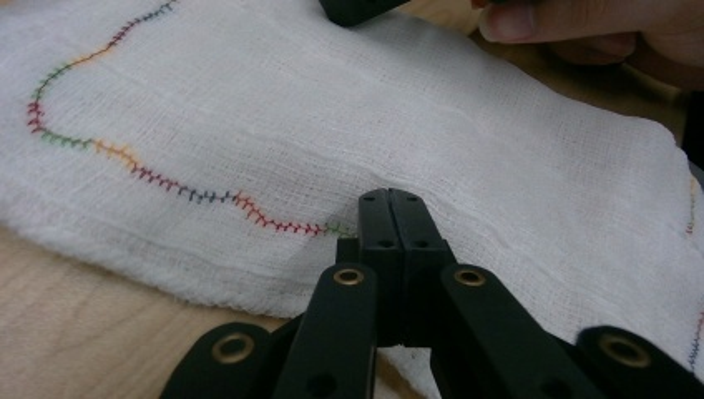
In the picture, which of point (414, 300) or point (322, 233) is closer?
point (414, 300)

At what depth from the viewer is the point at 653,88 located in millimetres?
202

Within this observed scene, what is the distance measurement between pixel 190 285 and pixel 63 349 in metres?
0.037

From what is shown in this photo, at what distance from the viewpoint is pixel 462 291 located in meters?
0.064

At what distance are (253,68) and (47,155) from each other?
0.205ft

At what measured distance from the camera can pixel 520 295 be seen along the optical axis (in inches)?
4.11

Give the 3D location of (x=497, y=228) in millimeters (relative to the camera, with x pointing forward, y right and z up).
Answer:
(114, 46, -9)

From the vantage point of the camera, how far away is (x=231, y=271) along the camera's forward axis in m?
0.088

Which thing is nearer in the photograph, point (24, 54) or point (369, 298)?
point (369, 298)

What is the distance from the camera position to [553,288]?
10.8 centimetres

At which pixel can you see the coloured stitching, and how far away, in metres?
[190,193], 0.093 metres

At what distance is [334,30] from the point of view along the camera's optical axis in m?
0.145

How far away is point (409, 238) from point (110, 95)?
89 millimetres

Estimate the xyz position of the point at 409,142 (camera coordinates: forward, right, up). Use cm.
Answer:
(12.6, 2.0, 2.0)

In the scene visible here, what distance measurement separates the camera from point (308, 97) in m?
0.122

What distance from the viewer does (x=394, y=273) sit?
75 millimetres

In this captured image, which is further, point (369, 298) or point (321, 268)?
point (321, 268)

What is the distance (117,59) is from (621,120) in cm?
19.6
